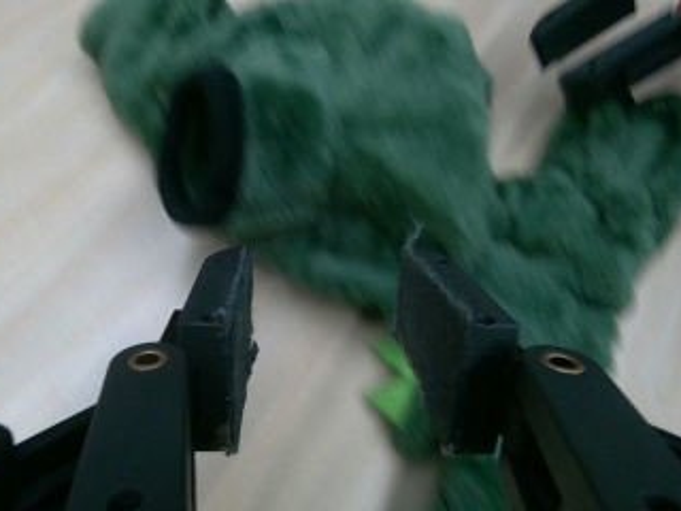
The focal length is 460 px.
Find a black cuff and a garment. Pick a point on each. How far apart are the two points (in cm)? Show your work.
Black cuff: at (201, 145), depth: about 16.8 cm
Garment: at (388, 160), depth: about 15.4 cm
Gap in the image plane: about 6.5 cm
Depth gap = 16.8 - 15.4 = 1.4 cm
Distance = sqrt(gap in the image plane^2 + depth gap^2) = sqrt(6.5^2 + 1.4^2) = 6.6 cm
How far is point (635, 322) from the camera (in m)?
0.19
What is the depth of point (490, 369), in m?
0.07
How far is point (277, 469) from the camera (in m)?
0.15
